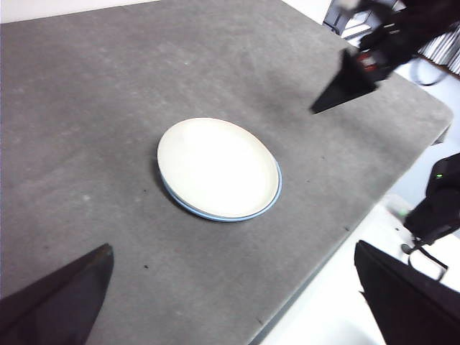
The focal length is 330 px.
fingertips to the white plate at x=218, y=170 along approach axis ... 40.5 cm
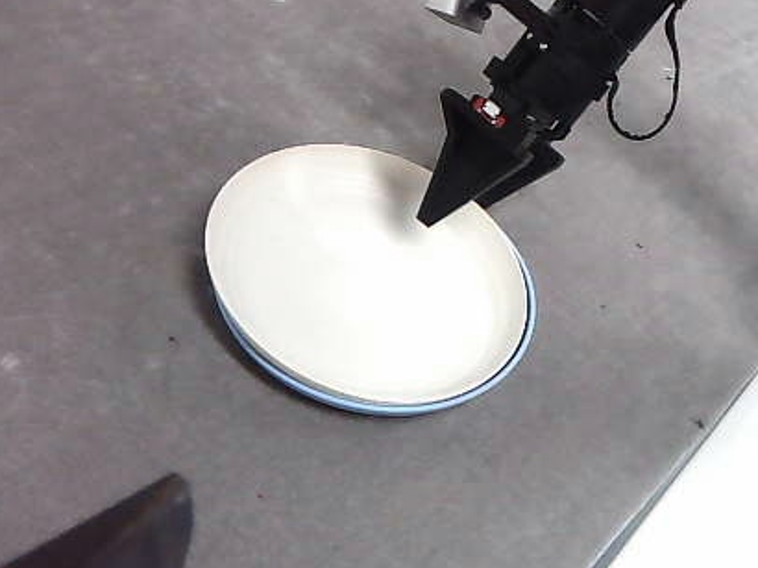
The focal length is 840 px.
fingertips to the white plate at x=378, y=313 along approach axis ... 37.9 cm
